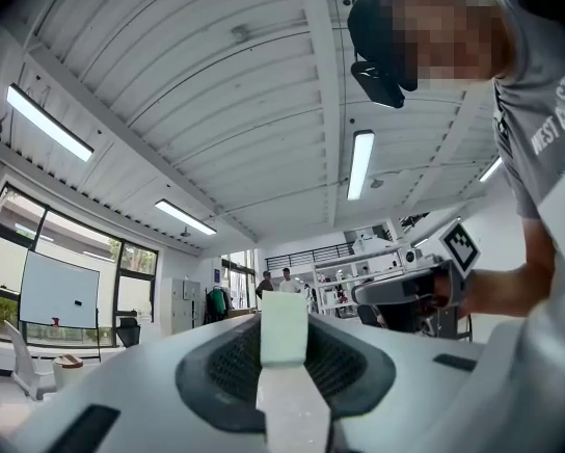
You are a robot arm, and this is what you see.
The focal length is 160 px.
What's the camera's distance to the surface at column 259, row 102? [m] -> 1.28 metres
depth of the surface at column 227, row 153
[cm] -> 174 centimetres
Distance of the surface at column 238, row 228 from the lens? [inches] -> 128 inches
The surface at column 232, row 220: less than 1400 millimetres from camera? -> no
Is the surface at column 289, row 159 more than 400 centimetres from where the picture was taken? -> no
